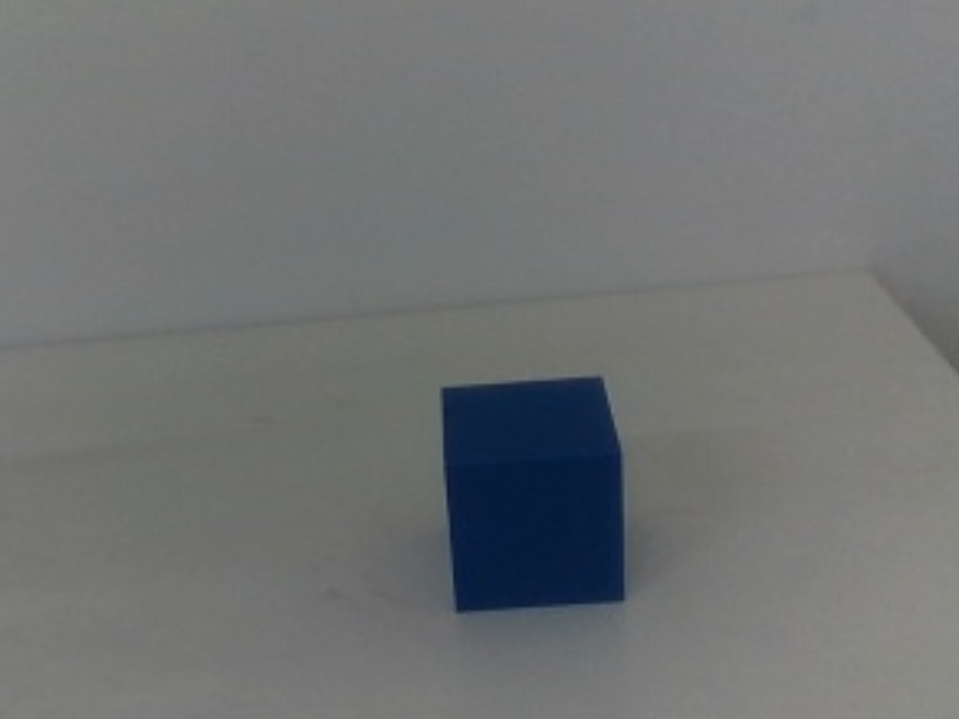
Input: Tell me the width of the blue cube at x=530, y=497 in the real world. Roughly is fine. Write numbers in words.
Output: fifty millimetres
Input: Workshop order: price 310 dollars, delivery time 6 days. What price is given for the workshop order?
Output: 310 dollars
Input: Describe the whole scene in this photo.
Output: A single dark blue cube sits on a pale, plain surface. Behind it is a bare grey wall, and the lighting is rather dim.
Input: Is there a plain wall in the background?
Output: Yes, there is.
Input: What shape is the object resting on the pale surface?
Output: A cube
